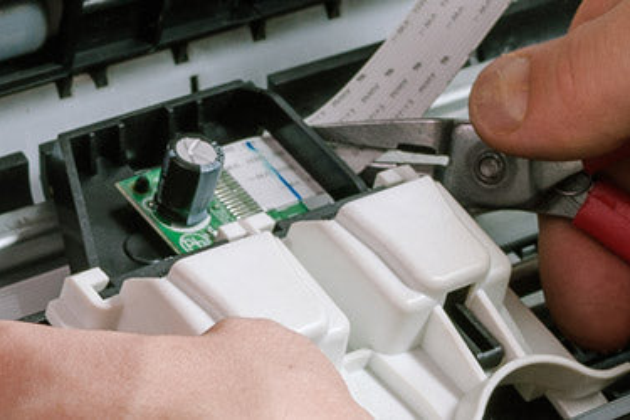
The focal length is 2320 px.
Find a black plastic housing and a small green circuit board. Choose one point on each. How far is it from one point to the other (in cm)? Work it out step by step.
Black plastic housing: pixel (143, 150), depth ≈ 50.8 cm
Small green circuit board: pixel (217, 210), depth ≈ 48.8 cm
Difference across the image ≈ 2.2 cm
Depth difference = 50.8 - 48.8 = 2.0 cm
Total distance = √(difference across the image² + depth difference²) = √(2.2² + 2.0²) = 3.0 cm
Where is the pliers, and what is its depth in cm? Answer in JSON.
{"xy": [582, 207], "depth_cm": 48.1}
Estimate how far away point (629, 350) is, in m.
0.50
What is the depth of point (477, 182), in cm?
48.6
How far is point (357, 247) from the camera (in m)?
0.44
